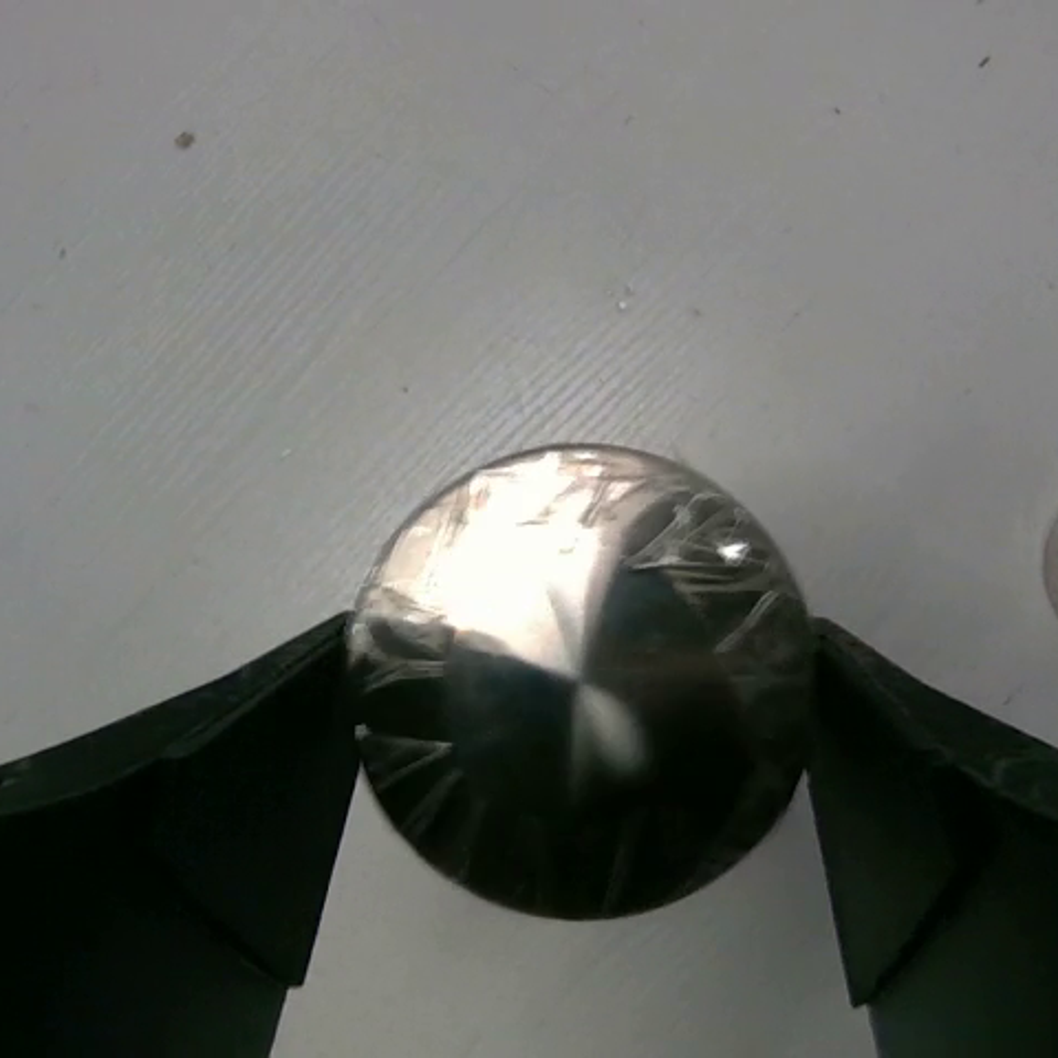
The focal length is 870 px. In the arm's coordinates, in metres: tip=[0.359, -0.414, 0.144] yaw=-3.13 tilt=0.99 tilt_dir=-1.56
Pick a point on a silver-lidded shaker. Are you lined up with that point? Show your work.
Silver-lidded shaker: pixel (580, 673)
Spot straight below the gripper: (580, 634)
Offset right in the image ≈ 0.002 m
Offset up in the image ≈ -0.005 m
Image right, in the arm's axes = (cos(yaw), sin(yaw)) = (cos(-3.13), sin(-3.13)) = (-1.000, -0.012)
Image up, in the arm's axes = (-sin(yaw), cos(yaw)) = (0.012, -1.000)
Move = offset right · image right + offset up · image up = 0.002 · (-1.000, -0.012) + (-0.005) · (0.012, -1.000) = (-0.002, 0.005) m
Goal = tip + move = (0.359, -0.414) + (-0.002, 0.005) = (0.357, -0.409) m
Distance to move = √((-0.002)² + 0.005²) = 0.005 m
Lined up (within 0.02 m)? 0.005 < 0.02, so yes
